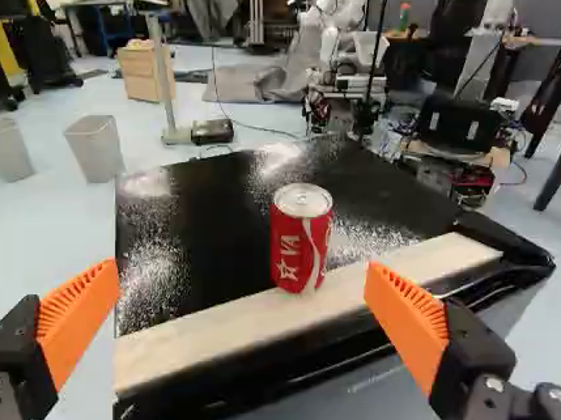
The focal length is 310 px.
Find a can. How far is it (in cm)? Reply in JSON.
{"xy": [300, 240], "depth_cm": 28.7}
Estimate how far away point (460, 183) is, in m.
1.56
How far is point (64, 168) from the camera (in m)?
2.34
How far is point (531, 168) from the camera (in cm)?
205.2
